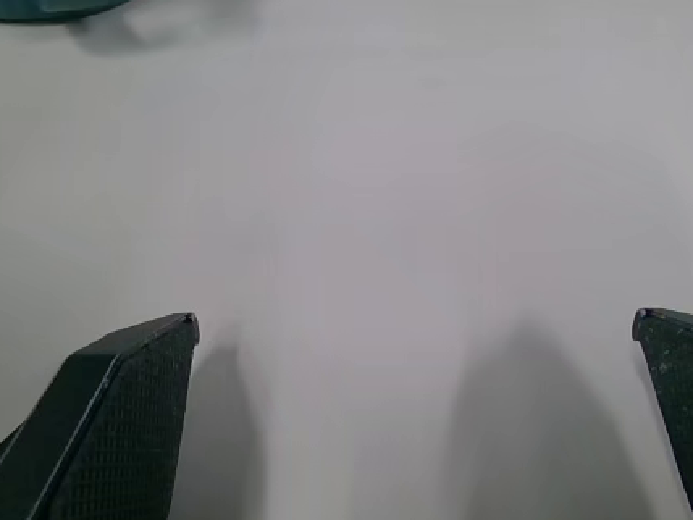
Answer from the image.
pixel (214, 26) distance from viewpoint: 19.6 cm
pixel (189, 485) distance from viewpoint: 9.3 cm
pixel (323, 469) distance from viewpoint: 9.7 cm
pixel (415, 333) distance from viewpoint: 11.8 cm
pixel (293, 409) distance from viewpoint: 10.4 cm
pixel (540, 406) distance from viewpoint: 10.7 cm
pixel (663, 364) depth (from camera): 9.0 cm
